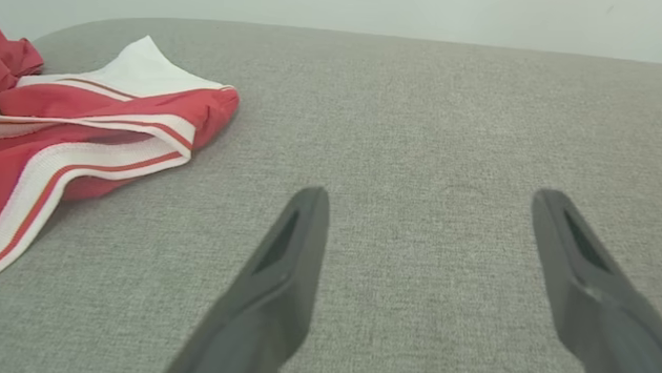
What distance separates the surface at [161, 119] from the surface at [540, 367]? (in centimeters) No need to be exact.
Answer: 22
Of the two, the surface at [161, 119] and the surface at [240, 45], which one is farther back?
Answer: surface at [240, 45]
For this image, is the surface at [168, 91] less than 77cm away from the camera? (yes/no)
Answer: yes
i need the depth for the surface at [266, 30]
(in centimeters) No need to be exact.
Answer: 46
